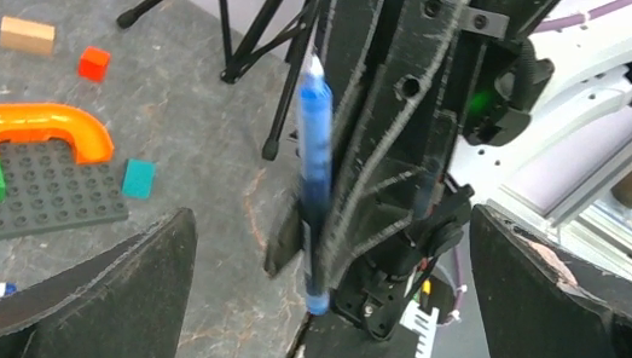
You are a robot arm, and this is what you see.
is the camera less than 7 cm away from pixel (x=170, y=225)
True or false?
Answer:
False.
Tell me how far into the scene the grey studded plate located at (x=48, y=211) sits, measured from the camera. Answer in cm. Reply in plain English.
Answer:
It's roughly 45.4 cm from the lens.
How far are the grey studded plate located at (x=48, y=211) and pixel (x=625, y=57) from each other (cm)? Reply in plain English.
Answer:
Roughly 49.5 cm.
